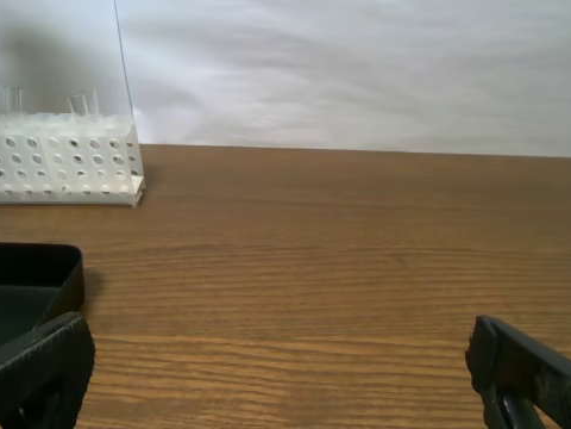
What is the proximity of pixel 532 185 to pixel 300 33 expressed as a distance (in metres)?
0.391

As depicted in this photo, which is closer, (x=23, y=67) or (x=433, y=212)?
(x=433, y=212)

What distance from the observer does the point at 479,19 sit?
539mm

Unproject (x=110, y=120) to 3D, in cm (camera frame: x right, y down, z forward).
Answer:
(-20.4, -10.9, 44.9)

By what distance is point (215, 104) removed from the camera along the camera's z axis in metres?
0.593

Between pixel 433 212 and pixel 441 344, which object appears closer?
pixel 441 344

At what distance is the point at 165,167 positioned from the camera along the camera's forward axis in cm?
55.2

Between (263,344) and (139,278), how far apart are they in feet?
0.449

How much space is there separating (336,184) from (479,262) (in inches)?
8.06

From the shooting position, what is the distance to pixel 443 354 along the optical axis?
0.983 feet

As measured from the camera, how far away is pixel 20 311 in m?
0.313

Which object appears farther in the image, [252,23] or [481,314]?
[252,23]

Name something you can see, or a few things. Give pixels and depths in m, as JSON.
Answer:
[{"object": "pale wall", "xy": [377, 72], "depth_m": 0.573}]

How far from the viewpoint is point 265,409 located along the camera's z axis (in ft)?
0.835

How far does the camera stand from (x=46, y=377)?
0.080 m

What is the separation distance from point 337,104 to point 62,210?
1.325 feet

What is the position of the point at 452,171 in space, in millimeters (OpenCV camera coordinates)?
(248, -65, 583)

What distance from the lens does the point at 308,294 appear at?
34.8cm
